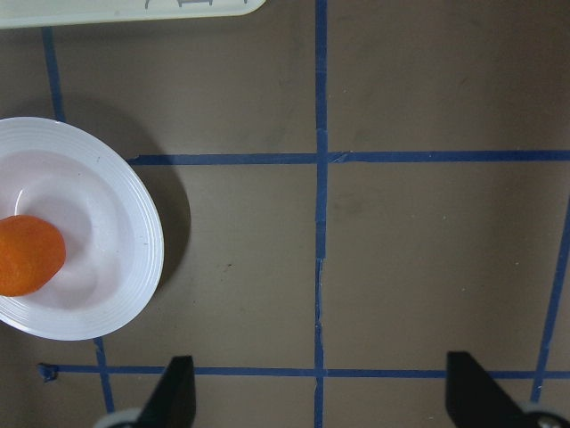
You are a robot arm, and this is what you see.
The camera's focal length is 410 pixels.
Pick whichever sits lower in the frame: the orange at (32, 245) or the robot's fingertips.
the robot's fingertips
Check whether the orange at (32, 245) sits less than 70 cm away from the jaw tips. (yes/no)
yes
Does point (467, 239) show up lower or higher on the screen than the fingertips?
higher
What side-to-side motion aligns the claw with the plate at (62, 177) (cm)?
22.8 left
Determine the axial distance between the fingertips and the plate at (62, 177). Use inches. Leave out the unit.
9.5
